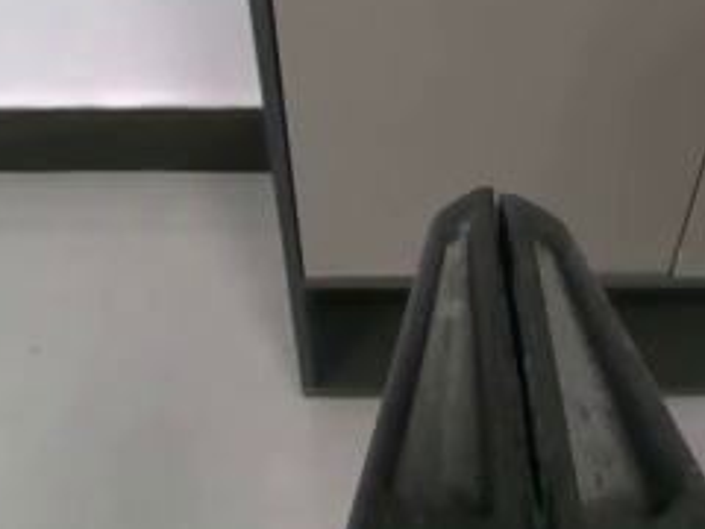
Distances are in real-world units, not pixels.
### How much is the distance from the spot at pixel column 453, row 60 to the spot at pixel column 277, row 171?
roughly 0.132 meters

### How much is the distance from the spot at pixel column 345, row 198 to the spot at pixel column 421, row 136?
roughly 0.070 meters

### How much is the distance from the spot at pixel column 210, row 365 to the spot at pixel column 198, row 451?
roughly 0.085 meters

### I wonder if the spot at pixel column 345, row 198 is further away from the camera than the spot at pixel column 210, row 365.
no

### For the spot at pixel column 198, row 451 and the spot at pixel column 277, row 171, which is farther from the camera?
the spot at pixel column 198, row 451

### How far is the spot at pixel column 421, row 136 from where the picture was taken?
roughly 0.592 meters

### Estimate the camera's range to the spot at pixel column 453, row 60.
roughly 0.549 meters

